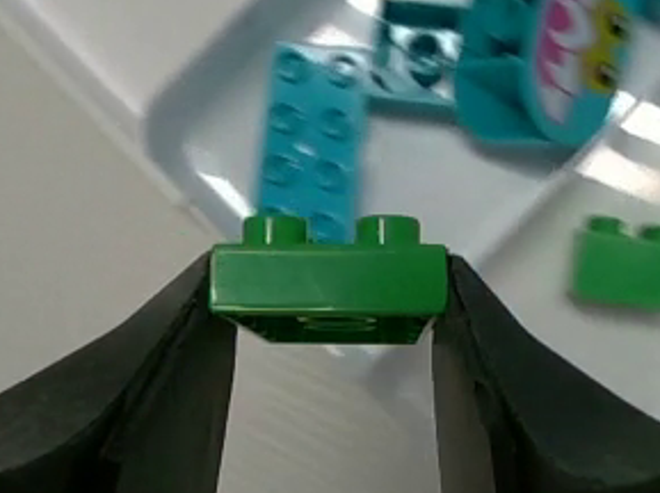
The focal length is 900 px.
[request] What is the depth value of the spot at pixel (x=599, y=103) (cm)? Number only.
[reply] 24.7
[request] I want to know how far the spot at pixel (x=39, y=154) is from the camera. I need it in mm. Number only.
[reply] 320
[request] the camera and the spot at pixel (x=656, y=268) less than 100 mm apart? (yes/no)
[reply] no
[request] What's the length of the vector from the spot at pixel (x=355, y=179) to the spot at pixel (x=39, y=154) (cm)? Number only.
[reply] 12.0
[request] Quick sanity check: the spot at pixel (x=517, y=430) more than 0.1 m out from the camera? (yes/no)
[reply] no
